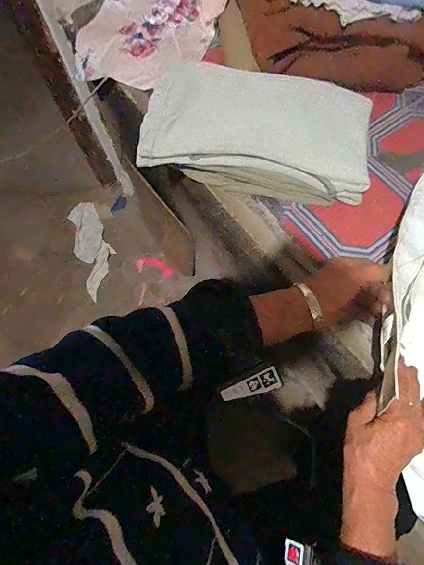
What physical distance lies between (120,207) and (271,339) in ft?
3.243

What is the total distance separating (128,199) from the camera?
1.187m

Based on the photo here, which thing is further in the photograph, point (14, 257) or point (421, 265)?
point (14, 257)

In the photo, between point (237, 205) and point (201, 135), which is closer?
point (201, 135)

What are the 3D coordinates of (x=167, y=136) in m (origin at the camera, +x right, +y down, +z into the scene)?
(-0.064, -0.210, 0.482)

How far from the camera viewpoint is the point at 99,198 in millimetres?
1184

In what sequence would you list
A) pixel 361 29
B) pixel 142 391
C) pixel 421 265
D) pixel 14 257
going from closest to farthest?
pixel 142 391 < pixel 421 265 < pixel 361 29 < pixel 14 257

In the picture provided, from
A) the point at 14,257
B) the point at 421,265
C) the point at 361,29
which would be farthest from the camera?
the point at 14,257

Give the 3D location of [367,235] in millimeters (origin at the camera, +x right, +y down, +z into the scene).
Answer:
(229, -70, 493)

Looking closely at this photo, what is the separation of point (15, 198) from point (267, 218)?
0.920m

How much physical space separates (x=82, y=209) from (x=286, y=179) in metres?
0.921

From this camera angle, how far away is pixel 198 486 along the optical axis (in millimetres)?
312

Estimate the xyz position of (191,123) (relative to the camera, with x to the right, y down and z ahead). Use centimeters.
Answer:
(-2.9, -22.7, 47.8)

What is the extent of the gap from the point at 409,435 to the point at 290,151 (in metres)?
0.377

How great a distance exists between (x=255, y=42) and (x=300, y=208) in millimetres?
296

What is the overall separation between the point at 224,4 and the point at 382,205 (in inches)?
18.76

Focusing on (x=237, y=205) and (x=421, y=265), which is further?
(x=237, y=205)

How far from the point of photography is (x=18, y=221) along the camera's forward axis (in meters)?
1.125

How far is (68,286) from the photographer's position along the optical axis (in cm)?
110.4

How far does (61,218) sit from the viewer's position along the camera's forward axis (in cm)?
120.6

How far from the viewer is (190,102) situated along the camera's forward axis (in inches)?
19.64

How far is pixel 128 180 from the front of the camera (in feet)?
3.681

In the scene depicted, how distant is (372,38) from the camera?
523 millimetres
